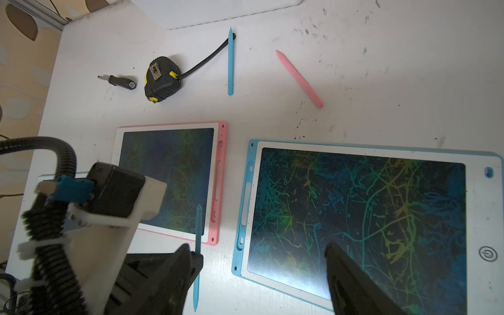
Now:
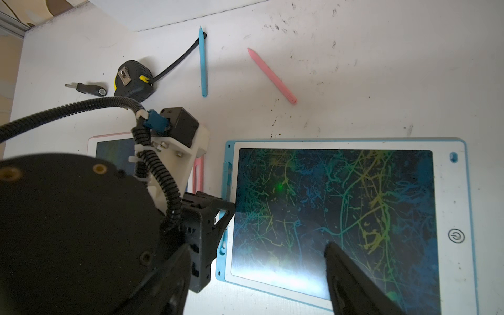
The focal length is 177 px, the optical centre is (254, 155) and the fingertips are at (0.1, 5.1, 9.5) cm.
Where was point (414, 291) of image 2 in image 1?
[438, 306]
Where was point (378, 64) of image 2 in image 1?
[410, 73]
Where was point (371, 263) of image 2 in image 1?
[393, 273]
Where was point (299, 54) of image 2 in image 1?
[328, 59]
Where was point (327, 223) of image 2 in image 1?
[349, 228]
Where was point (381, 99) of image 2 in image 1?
[412, 108]
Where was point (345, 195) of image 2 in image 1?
[369, 202]
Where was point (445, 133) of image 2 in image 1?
[481, 146]
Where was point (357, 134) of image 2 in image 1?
[385, 141]
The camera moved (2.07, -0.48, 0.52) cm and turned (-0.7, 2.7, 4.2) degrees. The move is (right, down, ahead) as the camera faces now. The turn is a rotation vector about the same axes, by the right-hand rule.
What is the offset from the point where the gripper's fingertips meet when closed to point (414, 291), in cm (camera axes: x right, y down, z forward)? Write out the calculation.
In image 1: (438, 306)
Lens distortion: small
Without the rotation = (438, 306) rotated by (0.7, -2.7, -4.2) degrees = (430, 283)
Disparity in x = 430 − 414 = 16 px
Pixels from centre = 430 − 254 = 176 px
Depth = (focal length × move right − pixels from centre × move ahead) ÷ disparity = (177 × 2.07 − 176 × 0.52) ÷ 16 = (366.39 − 91.52) ÷ 16 = 274.87 ÷ 16 = 17.2 cm
Right of the camera ≈ 15.6 cm
Down from the camera ≈ 12.5 cm
From the fingertips = (right, down, depth) − fingertips = (15.6, 12.5, 17.2) − (0.1, 5.1, 9.5) = (15.5, 7.4, 7.7) cm
Between the fingers? no
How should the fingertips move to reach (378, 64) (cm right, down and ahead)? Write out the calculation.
In image 1: (410, 73)
Lens distortion: small, but non-square pixels can throw off triangulation
Depth by eye ≈ 22.1 cm
Right of the camera ≈ 15.5 cm
Down from the camera ≈ -10.6 cm
From the fingertips = (right, down, depth) − fingertips = (15.5, -10.6, 22.1) − (0.1, 5.1, 9.5) = (15.4, -15.7, 12.6) cm
Between the fingers? no
